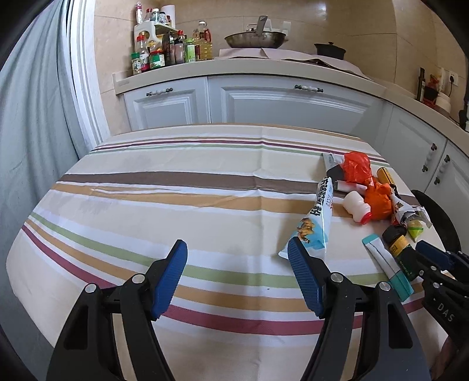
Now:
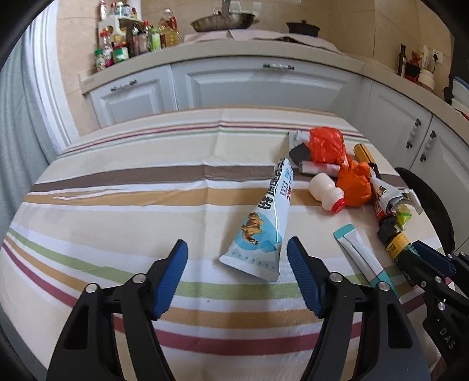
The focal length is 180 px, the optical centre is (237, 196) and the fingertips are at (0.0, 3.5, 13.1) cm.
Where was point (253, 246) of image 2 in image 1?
[306, 244]
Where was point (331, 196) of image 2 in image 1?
[361, 210]
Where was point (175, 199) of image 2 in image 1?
[230, 203]
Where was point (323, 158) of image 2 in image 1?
[355, 179]
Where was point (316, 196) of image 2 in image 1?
[348, 210]
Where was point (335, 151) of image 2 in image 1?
[365, 173]
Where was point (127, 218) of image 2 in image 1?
[184, 216]
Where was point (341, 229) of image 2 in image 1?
[367, 237]
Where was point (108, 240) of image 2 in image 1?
[162, 235]
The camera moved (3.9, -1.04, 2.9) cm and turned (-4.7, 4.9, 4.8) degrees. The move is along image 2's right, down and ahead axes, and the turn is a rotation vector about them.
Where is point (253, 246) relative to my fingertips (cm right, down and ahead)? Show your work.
Same point in image 1: (306, 244)
Lens distortion: too large to triangulate
Estimated depth ~ 12.4 cm
Right of the camera = (x - centre x) * depth / focal length = (253 - 237) * 12.4 / 180 = 1.1 cm
Down from the camera = (y - centre y) * depth / focal length = (246 - 196) * 12.4 / 180 = 3.4 cm
Offset = (right, down, depth) - fingertips = (1.1, 3.4, 12.4) - (0.0, 3.5, 13.1) = (1.1, -0.1, -0.7) cm
Between the fingers? yes
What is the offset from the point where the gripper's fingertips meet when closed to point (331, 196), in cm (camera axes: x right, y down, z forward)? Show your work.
Same point in image 1: (361, 210)
Lens distortion: noticeable, but triangulation still works here
With the camera's turn undone = (361, 210) rotated by (4.7, -4.9, -4.8) degrees = (340, 186)
Disparity in y = 186 - 196 = -10 px
Pixels from centre = 186 - 196 = -10 px
Depth = (focal length * move down - pixels from centre * move ahead) / disparity = (180 * (-1.04) - (-10) * 2.9) / (-10) = (-187.2 - (-29)) / (-10) = -158.2 / (-10) = 15.8 cm
Right of the camera ~ 9.2 cm
Down from the camera ~ -0.1 cm
Offset = (right, down, depth) - fingertips = (9.2, -0.1, 15.8) - (0.0, 3.5, 13.1) = (9.2, -3.6, 2.7) cm
Between the fingers? no
